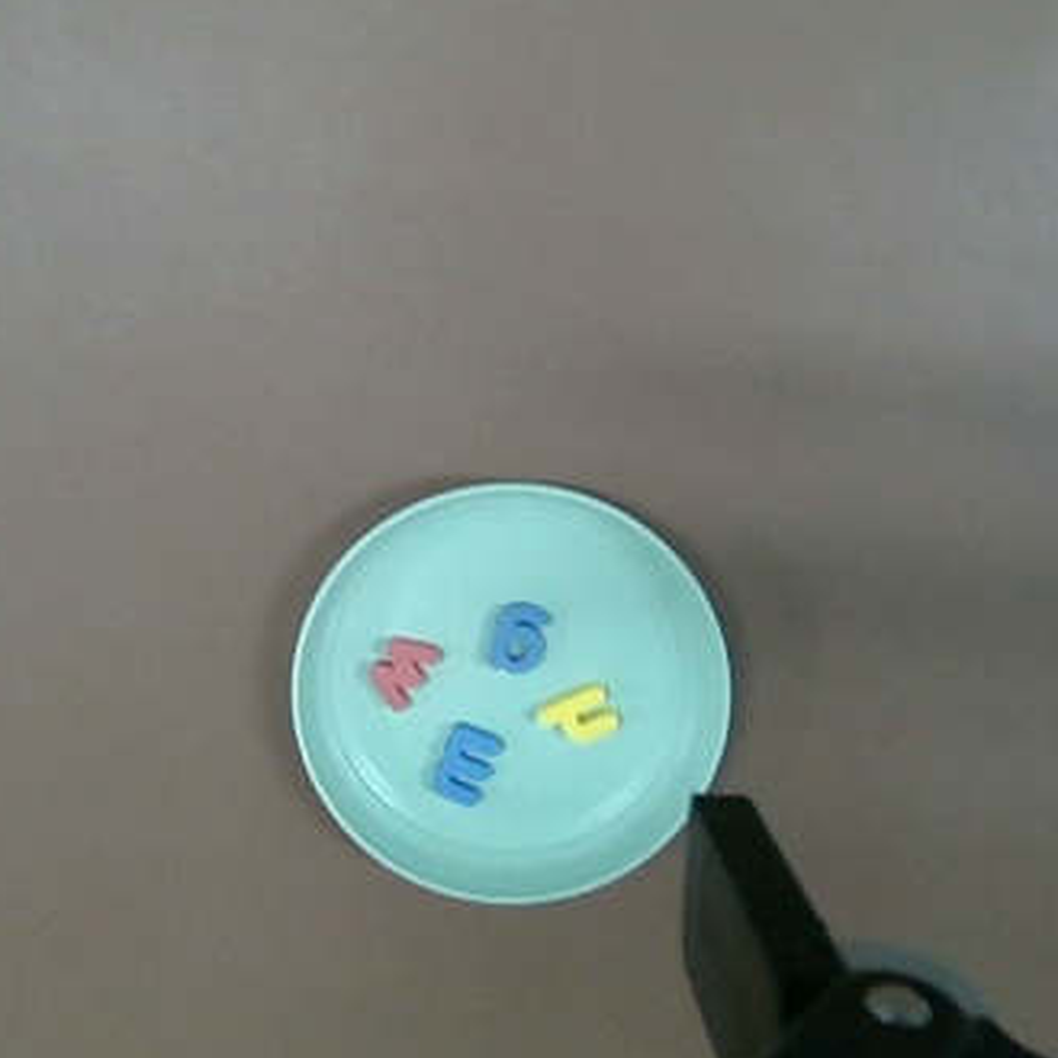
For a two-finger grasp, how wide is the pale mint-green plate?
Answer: About 198mm.
